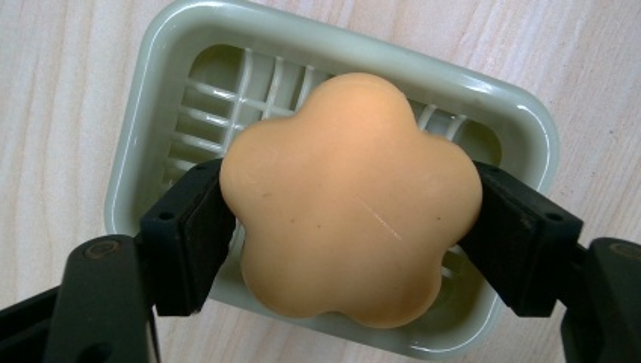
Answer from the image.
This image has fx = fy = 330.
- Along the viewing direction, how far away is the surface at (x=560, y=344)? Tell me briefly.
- 133 millimetres or so.
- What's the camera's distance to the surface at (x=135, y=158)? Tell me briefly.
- 99 millimetres.
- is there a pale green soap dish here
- Yes
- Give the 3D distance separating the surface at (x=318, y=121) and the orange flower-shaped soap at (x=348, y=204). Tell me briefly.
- Just about 20 millimetres.
